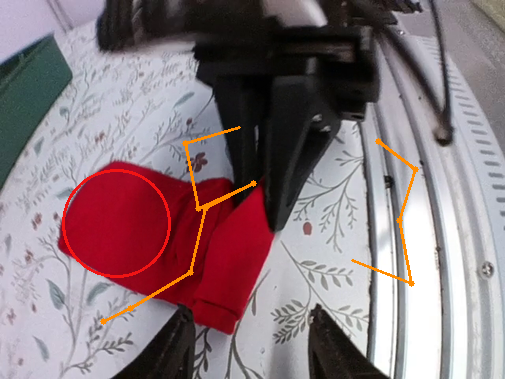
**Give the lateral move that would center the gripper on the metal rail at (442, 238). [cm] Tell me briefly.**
12 cm to the right, approximately.

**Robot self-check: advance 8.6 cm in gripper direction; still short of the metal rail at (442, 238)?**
no

